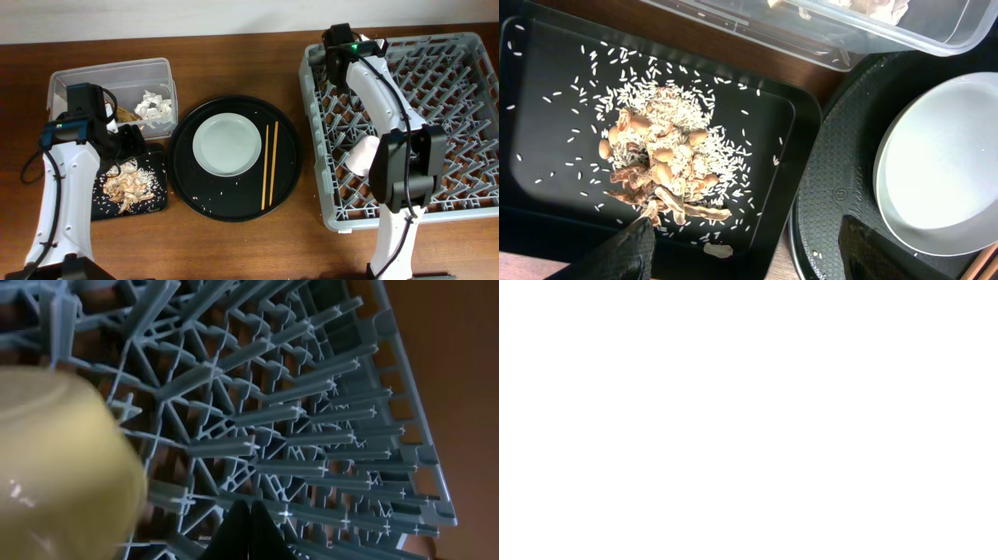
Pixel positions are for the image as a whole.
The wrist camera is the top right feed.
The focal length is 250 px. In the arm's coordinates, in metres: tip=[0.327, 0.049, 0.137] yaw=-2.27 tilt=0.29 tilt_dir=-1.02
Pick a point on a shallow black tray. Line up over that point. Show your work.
Shallow black tray: pixel (546, 210)
Going straight down, the gripper lands at: (733, 149)
Offset right in the picture ≈ -0.173 m
Offset up in the picture ≈ -0.055 m
Picture right, in the arm's axes = (cos(yaw), sin(yaw)) = (cos(-2.27), sin(-2.27)) = (-0.644, -0.765)
Picture up, in the arm's axes = (-sin(yaw), cos(yaw)) = (0.765, -0.644)
Move = offset right × picture right + offset up × picture up = -0.173 × (-0.644, -0.765) + (-0.055) × (0.765, -0.644) = (0.069, 0.168) m
Goal = tip + move = (0.327, 0.049) + (0.069, 0.168) = (0.396, 0.217) m
Distance to move = √(0.069² + 0.168²) = 0.182 m
Lined up already (within 0.02 m)? 0.182 ≥ 0.02, so no
